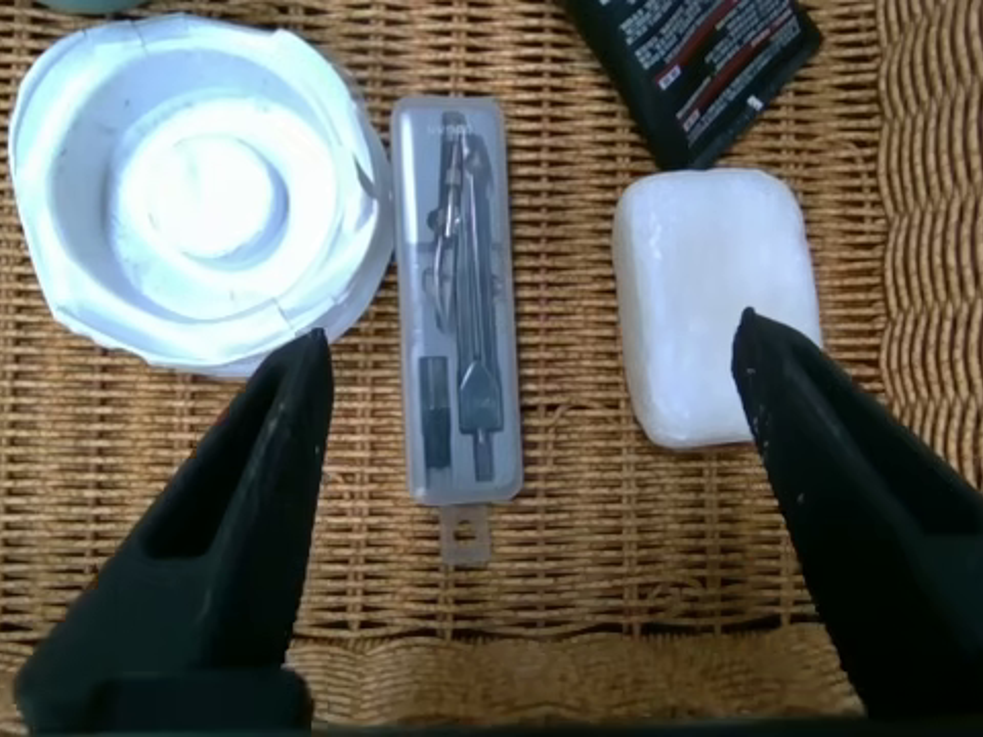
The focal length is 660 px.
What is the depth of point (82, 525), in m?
0.207
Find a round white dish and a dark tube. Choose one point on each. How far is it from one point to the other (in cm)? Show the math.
Round white dish: pixel (203, 189), depth ≈ 19.3 cm
Dark tube: pixel (697, 60), depth ≈ 21.6 cm
Gap across the image ≈ 16.0 cm
Depth gap = 21.6 - 19.3 = 2.3 cm
Total distance = sqrt(gap across the image^2 + depth gap^2) = sqrt(16.0^2 + 2.3^2) = 16.2 cm
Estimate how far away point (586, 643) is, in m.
0.213
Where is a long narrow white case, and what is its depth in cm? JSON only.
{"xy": [457, 389], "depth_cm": 19.8}
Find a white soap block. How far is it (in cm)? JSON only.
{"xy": [717, 304], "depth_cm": 20.1}
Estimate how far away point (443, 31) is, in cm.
22.4
